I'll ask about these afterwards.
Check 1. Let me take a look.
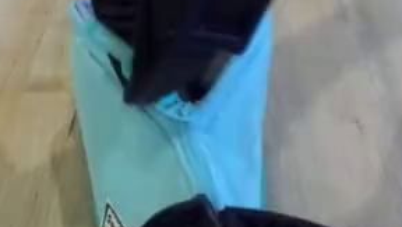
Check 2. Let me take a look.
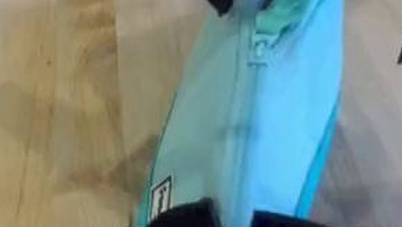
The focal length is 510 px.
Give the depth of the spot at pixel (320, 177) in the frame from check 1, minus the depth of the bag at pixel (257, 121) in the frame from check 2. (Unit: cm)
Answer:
14.6 centimeters
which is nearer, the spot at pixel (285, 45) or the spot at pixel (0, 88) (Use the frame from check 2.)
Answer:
The spot at pixel (285, 45)
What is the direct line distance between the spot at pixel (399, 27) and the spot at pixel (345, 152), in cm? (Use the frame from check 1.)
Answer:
17.3 centimeters
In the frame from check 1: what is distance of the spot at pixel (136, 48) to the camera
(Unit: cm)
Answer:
21.5 centimeters
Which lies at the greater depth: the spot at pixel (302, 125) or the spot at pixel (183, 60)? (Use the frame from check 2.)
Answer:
The spot at pixel (183, 60)
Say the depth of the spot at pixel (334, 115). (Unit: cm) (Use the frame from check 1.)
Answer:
40.7 centimeters
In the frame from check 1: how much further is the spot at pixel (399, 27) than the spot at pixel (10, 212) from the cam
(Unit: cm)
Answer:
18.9 centimeters
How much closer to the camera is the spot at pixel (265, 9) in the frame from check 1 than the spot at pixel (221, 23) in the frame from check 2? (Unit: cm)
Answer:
5.8 centimeters
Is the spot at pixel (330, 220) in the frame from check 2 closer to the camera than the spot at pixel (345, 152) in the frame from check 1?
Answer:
Yes
